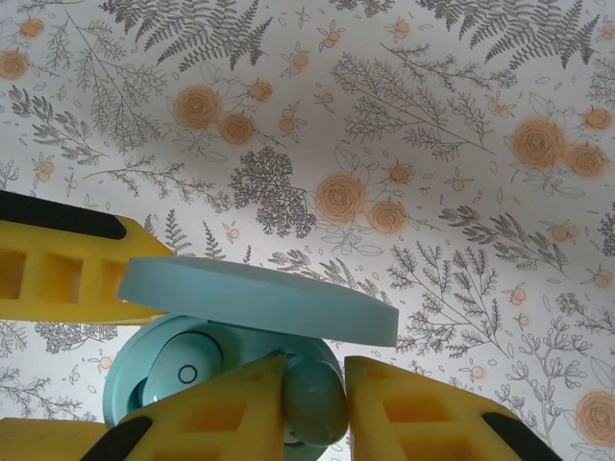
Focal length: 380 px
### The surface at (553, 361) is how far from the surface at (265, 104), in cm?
31.2

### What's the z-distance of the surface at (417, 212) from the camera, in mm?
307

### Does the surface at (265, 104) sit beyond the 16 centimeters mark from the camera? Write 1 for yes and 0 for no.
1

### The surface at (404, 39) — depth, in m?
0.329

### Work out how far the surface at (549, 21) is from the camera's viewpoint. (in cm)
32.8

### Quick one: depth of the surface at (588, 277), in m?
0.296

